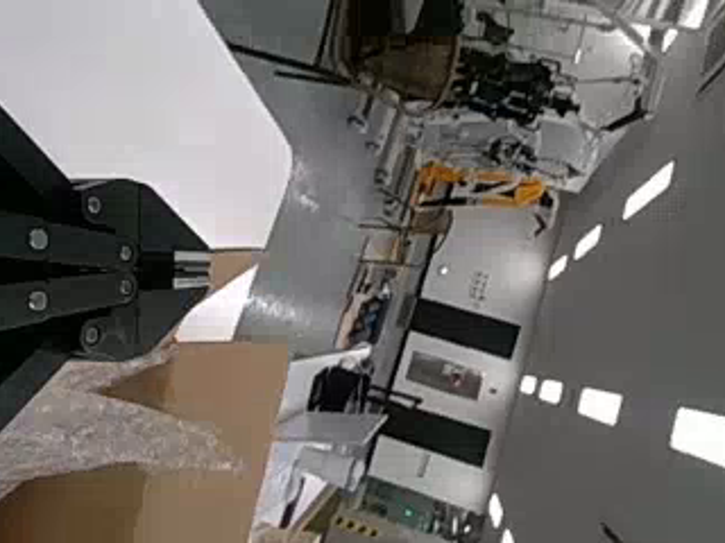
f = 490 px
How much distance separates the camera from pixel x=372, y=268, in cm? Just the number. 517.7
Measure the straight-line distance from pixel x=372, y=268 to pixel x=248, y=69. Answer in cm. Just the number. 327.5
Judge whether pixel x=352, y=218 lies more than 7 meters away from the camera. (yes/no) No
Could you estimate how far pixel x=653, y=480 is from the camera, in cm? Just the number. 339.6
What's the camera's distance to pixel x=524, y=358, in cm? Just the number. 948.4
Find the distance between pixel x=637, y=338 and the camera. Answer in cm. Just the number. 450.7
